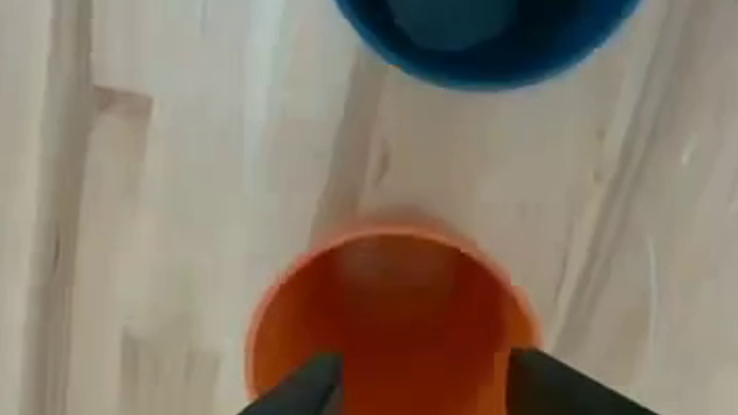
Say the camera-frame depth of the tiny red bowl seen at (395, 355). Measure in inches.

10.5 inches

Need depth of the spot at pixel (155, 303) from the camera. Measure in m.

0.279 meters

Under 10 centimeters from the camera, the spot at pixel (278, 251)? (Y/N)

N

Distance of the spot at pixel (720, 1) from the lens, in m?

0.254 meters

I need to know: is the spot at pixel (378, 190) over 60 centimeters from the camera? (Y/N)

N

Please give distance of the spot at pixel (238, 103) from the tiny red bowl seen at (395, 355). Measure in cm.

11.6 centimeters

